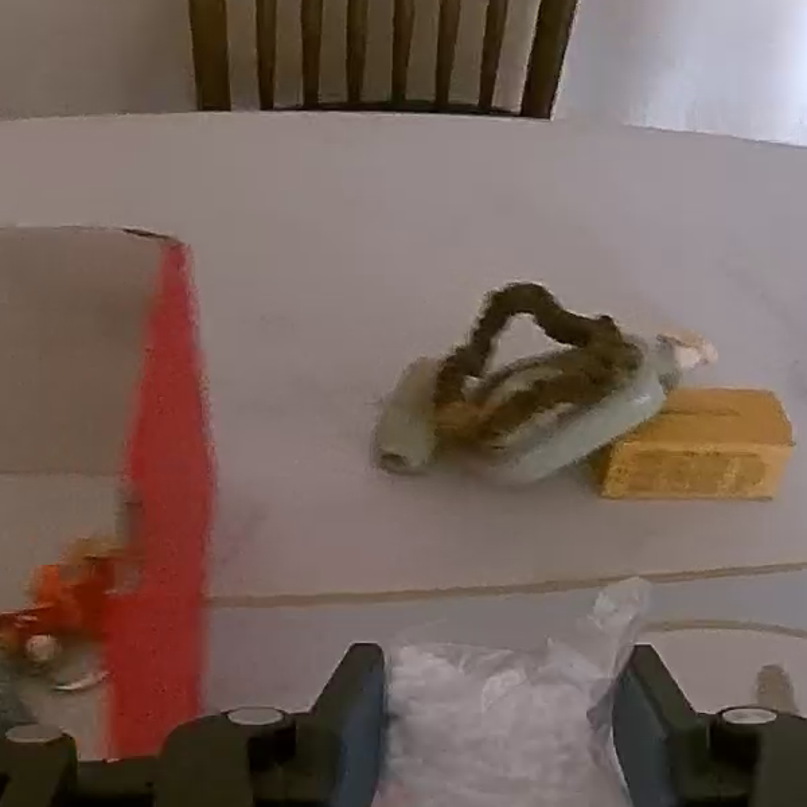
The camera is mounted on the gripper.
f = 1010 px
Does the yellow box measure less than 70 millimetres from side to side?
Yes.
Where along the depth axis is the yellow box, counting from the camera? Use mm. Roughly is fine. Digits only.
361
